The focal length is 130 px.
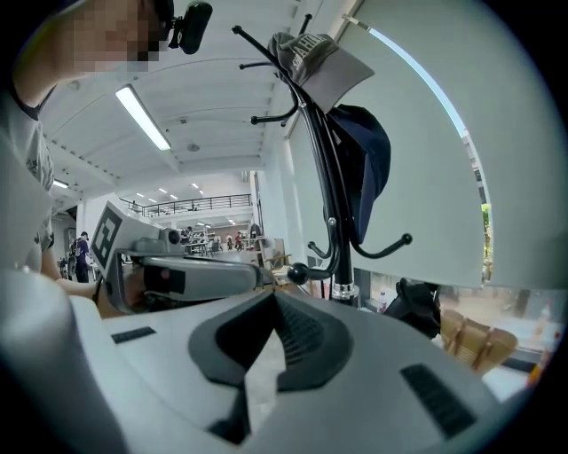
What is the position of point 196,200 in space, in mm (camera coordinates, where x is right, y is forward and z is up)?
(-2284, 3254, 660)

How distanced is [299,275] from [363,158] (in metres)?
0.203

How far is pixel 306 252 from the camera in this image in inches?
69.88

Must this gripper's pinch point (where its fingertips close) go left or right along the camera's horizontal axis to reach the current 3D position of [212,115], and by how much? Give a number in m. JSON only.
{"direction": "left", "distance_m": 0.986}

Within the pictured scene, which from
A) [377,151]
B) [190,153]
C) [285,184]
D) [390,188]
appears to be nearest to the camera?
[377,151]

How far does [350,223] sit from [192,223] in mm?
4006

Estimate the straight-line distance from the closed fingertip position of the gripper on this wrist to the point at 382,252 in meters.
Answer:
0.213

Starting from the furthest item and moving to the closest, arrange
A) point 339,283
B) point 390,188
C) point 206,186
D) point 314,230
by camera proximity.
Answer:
point 206,186
point 314,230
point 390,188
point 339,283

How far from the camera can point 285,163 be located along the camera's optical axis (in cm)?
186.7

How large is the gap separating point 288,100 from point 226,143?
143.5cm

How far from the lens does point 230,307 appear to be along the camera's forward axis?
0.075 meters

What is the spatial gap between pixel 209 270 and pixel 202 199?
3.843m

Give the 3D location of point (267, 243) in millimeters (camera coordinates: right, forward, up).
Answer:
(-312, 3069, -423)

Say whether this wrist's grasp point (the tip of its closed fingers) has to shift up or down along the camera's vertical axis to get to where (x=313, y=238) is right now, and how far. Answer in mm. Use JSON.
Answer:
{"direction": "down", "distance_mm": 111}

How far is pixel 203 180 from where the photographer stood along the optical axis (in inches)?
128.47

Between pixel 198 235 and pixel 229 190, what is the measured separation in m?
1.492

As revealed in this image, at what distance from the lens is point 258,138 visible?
226.2cm

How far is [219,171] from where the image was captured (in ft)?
8.683

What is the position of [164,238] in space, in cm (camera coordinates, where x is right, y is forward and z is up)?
(-13.5, 12.6, -1.6)

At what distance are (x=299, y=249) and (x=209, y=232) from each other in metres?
2.675

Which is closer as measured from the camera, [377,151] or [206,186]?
[377,151]

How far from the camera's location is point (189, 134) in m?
1.684

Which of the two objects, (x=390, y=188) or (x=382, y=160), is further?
(x=390, y=188)

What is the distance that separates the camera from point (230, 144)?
226.1 cm

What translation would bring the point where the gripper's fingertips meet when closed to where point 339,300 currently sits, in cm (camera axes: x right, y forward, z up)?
(11.0, 10.1, -7.9)

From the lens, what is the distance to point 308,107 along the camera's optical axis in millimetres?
217

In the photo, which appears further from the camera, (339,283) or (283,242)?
(283,242)
